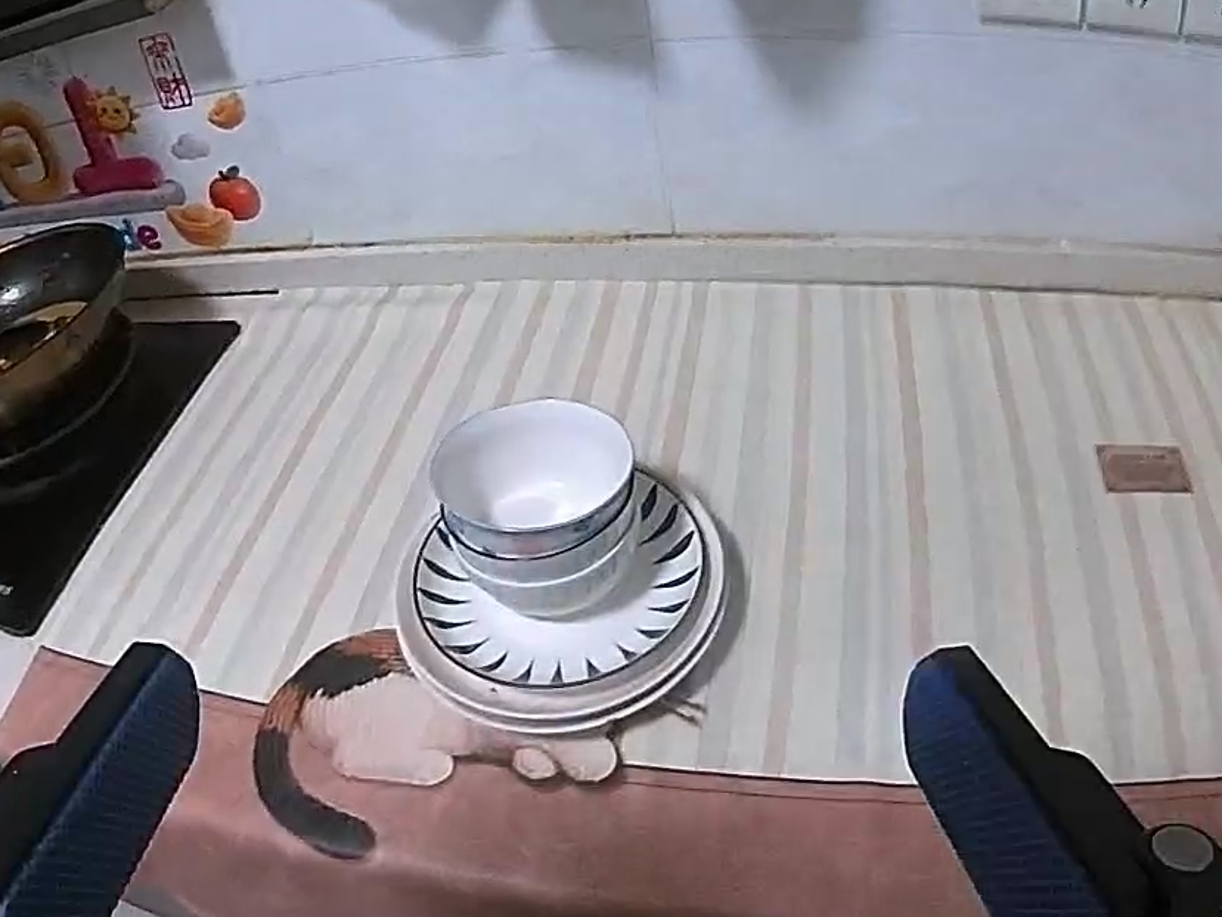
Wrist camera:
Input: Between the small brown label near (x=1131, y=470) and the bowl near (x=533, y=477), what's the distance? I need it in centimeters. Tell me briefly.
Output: 43.8 cm
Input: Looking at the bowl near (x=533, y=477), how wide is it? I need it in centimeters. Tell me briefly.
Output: Approximately 11.3 cm.
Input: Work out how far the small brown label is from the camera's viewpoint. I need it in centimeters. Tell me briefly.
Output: 57.2 cm, roughly.
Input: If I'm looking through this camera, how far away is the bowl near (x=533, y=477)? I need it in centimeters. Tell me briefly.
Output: I'd estimate 54.2 cm.
